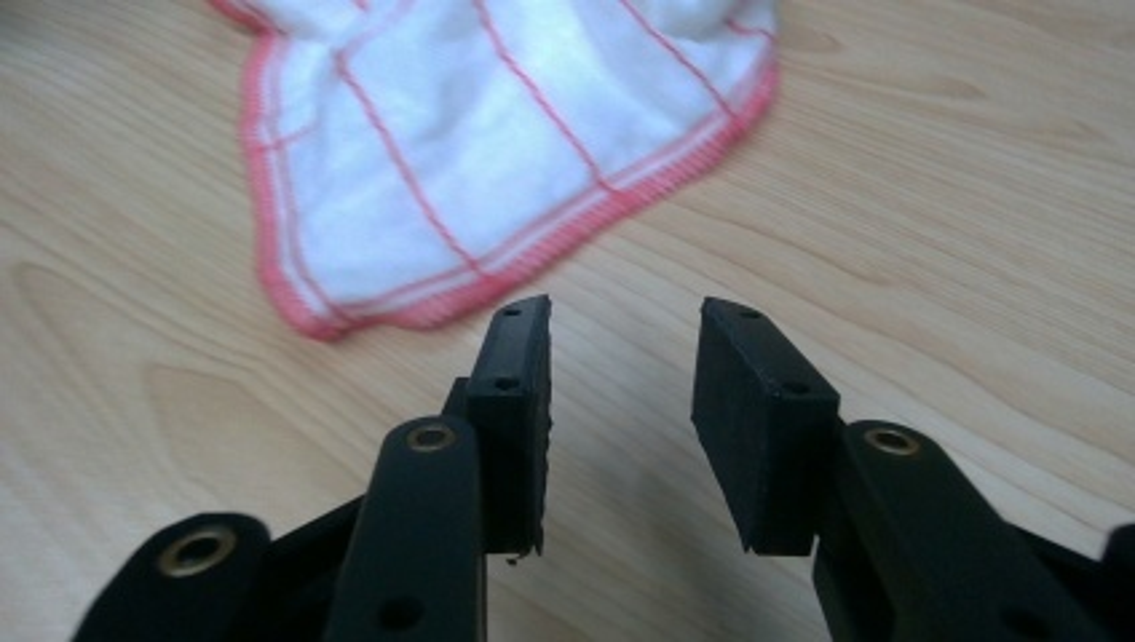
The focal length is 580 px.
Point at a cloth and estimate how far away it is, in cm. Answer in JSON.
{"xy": [467, 127], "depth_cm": 17.7}
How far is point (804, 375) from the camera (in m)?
0.076
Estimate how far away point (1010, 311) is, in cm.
15.4
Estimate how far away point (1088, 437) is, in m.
0.136
